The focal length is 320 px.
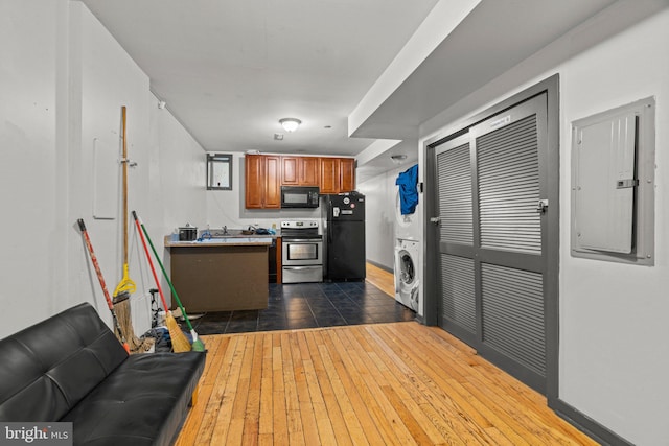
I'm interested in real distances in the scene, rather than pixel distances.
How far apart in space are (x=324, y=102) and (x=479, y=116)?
6.00 ft

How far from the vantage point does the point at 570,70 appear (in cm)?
188

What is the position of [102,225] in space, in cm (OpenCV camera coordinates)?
(-172, 2, 236)

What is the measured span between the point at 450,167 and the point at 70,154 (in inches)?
122

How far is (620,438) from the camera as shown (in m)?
1.57

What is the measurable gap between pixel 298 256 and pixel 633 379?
4828 mm

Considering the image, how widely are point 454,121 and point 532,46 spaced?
1046 mm

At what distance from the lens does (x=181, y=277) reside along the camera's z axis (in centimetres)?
396

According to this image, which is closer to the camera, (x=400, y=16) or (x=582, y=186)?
(x=582, y=186)

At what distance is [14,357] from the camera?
4.03ft

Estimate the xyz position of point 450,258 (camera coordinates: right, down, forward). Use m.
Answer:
(1.18, 0.36, 3.26)

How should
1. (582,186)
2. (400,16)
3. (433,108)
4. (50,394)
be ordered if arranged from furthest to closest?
(433,108), (400,16), (582,186), (50,394)

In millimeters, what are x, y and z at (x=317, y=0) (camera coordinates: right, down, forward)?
(-111, -1437, 2053)

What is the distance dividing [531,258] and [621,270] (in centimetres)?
63

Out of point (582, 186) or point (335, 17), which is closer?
point (582, 186)

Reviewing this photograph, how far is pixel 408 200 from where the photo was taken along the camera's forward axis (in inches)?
160

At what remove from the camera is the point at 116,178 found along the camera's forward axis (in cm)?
254

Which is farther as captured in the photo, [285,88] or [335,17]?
[285,88]

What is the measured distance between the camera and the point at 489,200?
2.66m

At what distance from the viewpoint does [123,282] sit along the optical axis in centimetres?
255

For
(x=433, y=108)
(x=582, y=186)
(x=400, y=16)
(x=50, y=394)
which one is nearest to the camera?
(x=50, y=394)

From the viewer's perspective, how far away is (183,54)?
2709 millimetres

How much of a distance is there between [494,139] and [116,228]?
3.15 meters
